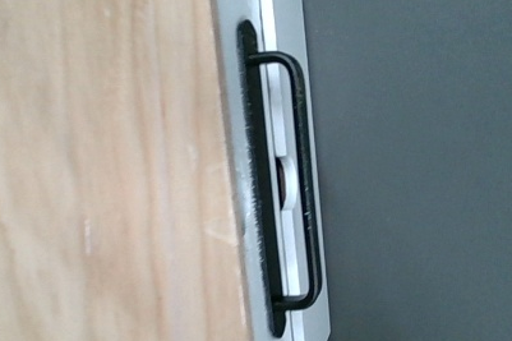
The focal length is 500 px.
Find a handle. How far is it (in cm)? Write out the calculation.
Position in the image: (282, 304)
Edges: (271, 52), (294, 310)
Size in the image = sqrt((294 - 271)^2 + (310 - 52)^2) = 259 px
True size ≈ 16.5 cm
Distance from the camera = focal length * true size / size in the image = 500 * 16.5 / 259 = 31.9 cm
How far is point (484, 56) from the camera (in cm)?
40.1
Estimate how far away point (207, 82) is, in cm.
26.4
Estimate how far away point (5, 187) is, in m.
0.327
